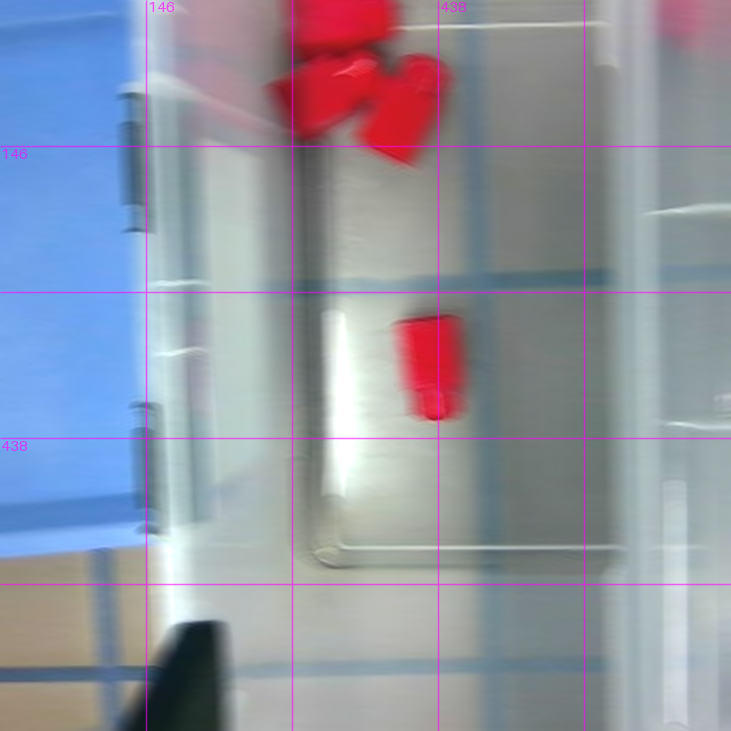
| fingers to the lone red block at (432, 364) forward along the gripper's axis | 30 centimeters |
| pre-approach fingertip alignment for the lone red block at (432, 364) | 0 centimeters left, 1 centimeter up |
